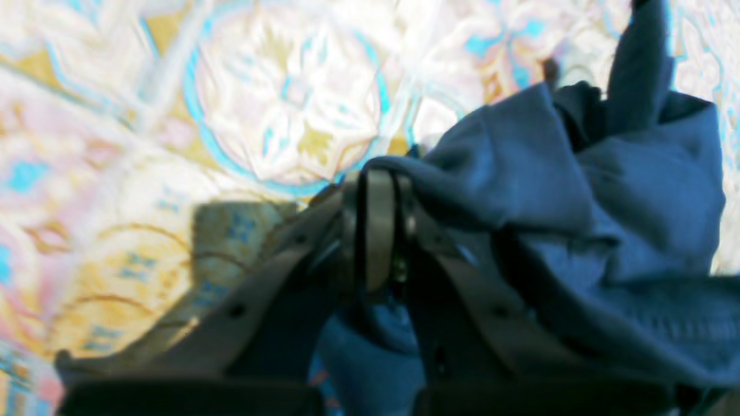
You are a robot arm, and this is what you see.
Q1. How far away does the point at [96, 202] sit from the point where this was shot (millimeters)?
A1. 116

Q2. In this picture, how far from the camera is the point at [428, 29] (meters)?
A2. 0.161

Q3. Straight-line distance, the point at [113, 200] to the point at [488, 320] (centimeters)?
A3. 13.6

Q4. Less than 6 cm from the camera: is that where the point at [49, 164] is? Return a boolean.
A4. False

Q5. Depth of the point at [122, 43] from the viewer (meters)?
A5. 0.118

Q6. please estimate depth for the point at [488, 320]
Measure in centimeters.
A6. 6.2

